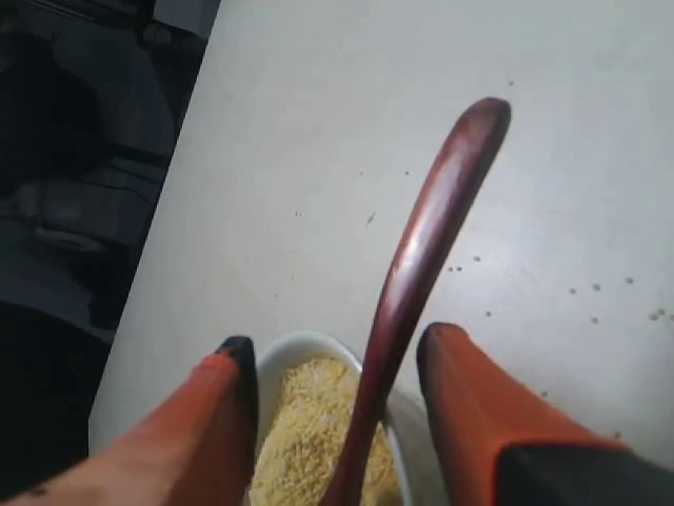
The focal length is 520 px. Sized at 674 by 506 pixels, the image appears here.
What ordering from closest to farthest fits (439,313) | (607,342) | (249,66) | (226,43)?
(607,342) < (439,313) < (249,66) < (226,43)

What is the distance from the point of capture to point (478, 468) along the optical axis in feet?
0.226

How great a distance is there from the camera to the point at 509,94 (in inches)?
7.83

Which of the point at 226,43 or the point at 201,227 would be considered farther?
the point at 226,43

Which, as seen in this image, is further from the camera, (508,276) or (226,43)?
(226,43)

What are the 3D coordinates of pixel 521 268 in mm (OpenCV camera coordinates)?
(62, 13, 174)

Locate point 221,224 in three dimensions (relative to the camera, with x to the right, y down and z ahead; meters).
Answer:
(-0.101, -0.006, 0.459)

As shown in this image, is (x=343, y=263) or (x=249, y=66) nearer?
(x=343, y=263)

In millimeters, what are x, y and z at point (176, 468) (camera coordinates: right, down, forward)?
(-20, 31, 67)

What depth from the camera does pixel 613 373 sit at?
0.141 meters

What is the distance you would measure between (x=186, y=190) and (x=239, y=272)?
0.244m

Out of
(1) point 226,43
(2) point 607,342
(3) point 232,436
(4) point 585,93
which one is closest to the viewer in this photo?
(3) point 232,436

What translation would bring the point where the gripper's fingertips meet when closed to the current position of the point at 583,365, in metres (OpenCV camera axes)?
(0.069, 0.004, 0.028)

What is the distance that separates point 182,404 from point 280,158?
30.4 cm

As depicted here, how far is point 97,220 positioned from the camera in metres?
1.329

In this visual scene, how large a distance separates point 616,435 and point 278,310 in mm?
213

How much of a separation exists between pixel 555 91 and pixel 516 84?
19 mm

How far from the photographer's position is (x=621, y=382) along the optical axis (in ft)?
0.454

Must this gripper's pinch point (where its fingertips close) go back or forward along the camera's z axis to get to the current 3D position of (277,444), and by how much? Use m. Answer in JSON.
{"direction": "forward", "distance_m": 0.066}

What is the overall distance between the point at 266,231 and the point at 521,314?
0.227 m

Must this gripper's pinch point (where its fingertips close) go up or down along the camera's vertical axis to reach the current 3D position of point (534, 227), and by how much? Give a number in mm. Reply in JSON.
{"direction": "up", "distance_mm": 35}

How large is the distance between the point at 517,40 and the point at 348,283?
5.21 inches

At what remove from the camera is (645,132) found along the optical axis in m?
0.150

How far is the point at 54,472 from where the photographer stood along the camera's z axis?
2.198 ft

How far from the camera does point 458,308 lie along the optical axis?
0.635ft

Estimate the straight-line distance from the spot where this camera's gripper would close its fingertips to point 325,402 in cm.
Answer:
5.6

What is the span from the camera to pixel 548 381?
0.156 metres
